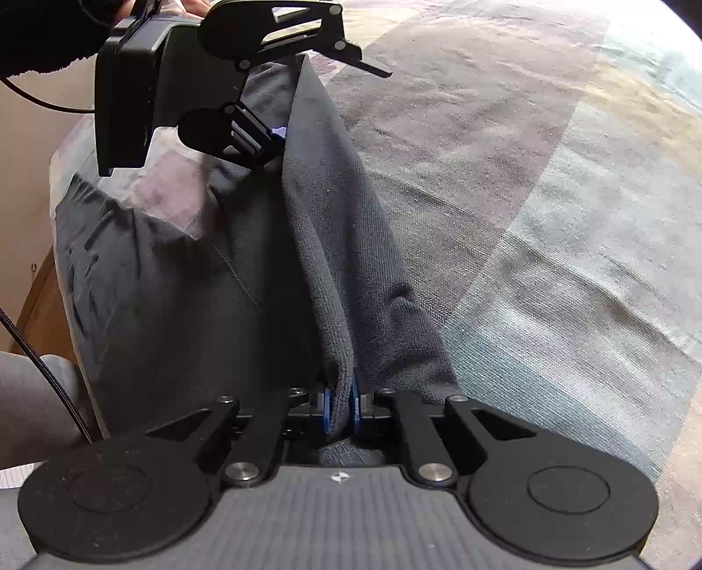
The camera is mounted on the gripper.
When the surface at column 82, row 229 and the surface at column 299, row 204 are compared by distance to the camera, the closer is the surface at column 299, row 204.
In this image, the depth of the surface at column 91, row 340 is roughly 11.3 inches.
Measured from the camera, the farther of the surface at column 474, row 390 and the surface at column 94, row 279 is the surface at column 94, row 279.
